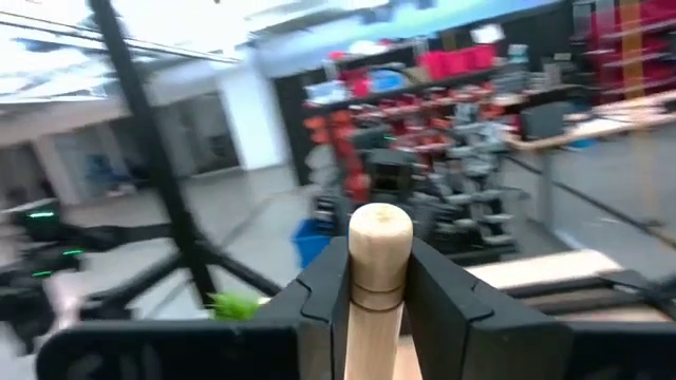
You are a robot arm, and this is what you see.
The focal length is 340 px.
What depth does the camera see the spot at pixel <41, 145> at? Answer in m.
Answer: About 4.41m.
Please report the distance between the lens and the wooden handle seen at <376, 277>. Answer in m.
Answer: 0.09m.
Please report the distance between the lens and the spot at pixel <644, 62>. Answer in m.
Answer: About 3.76m.
how far between the spot at pixel <136, 178> and the wooden handle seen at <376, 277>
Answer in m.
Answer: They're about 5.55m apart.
What is the distance between the camera and the spot at pixel <486, 134>? Answer in m.
Answer: Depth: 1.99m.
How far does the spot at pixel <136, 178> lie from the point of view of this shot? Answer in m.
Answer: The depth is 4.81m.
How much distance separates the camera from the spot at pixel <137, 235>? Answer in m.
Answer: I'd estimate 0.76m.
Which one is deeper in the image, the spot at pixel <466, 88> or the spot at pixel <628, 48>?
Answer: I'd go with the spot at pixel <628, 48>.
